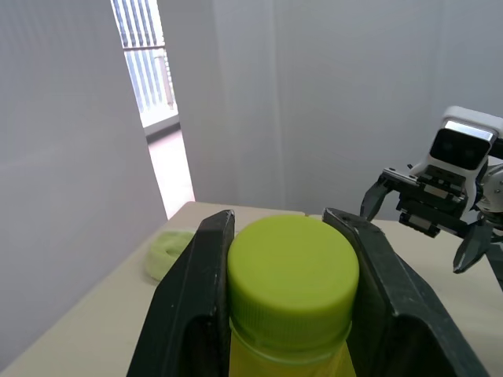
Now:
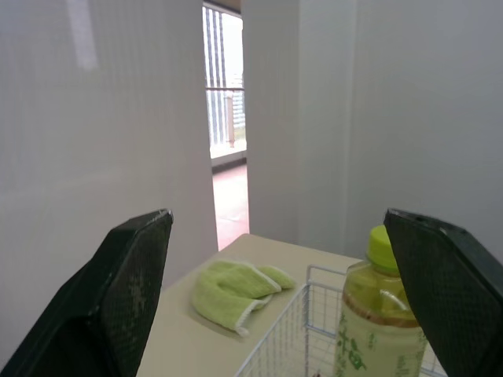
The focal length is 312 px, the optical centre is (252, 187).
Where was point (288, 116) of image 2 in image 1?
[213, 88]
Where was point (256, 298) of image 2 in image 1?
hidden
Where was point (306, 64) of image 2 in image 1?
[223, 37]
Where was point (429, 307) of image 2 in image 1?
on the gripper
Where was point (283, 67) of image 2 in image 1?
[201, 40]
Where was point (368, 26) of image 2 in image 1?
out of view
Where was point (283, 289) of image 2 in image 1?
hidden
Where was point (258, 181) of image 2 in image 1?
[194, 151]
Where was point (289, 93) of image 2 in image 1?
[211, 66]
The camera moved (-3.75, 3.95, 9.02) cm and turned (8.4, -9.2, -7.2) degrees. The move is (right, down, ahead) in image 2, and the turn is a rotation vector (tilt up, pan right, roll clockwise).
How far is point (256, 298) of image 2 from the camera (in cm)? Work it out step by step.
Same point in image 1: hidden, so can't triangulate
Depth by eye ≈ 57.1 cm
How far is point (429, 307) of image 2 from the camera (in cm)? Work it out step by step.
Same point in image 1: it moves with the camera, so can't triangulate
Depth by eye ≈ 7.6 cm
